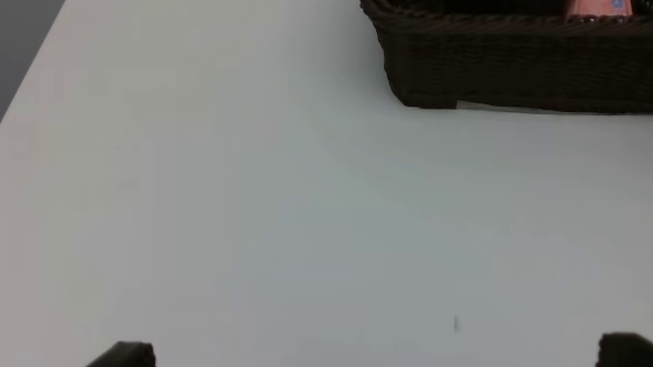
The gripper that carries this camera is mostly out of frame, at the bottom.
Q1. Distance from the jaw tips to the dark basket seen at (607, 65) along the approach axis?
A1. 38.1cm.

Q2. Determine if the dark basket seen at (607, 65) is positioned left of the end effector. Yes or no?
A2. No.

